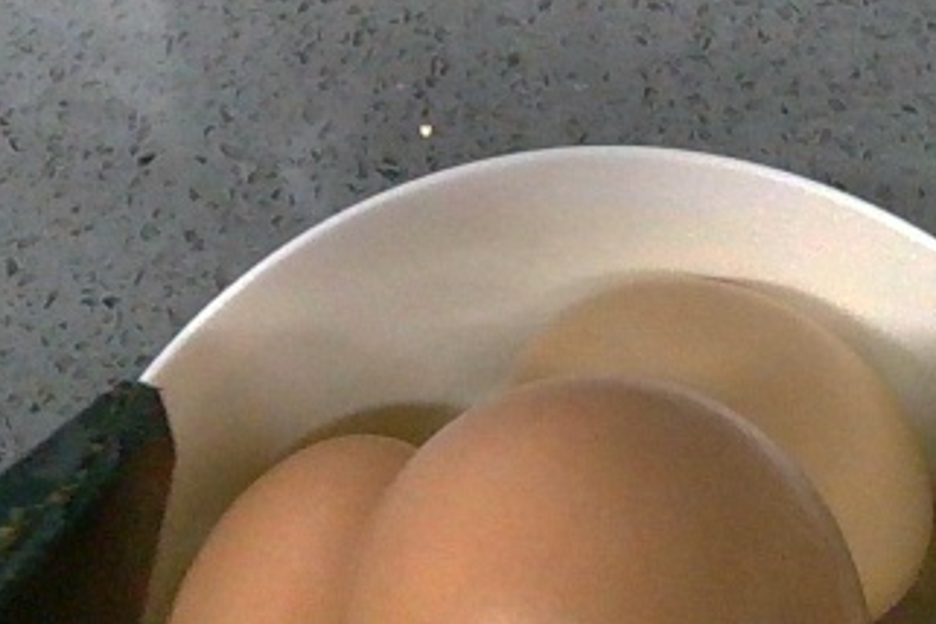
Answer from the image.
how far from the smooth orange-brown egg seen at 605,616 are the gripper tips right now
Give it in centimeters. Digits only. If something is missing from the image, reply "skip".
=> 2.5
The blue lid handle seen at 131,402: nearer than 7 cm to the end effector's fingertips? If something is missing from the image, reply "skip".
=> skip
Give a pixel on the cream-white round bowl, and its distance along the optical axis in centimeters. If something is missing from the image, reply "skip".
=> 447,217, 13.8 cm
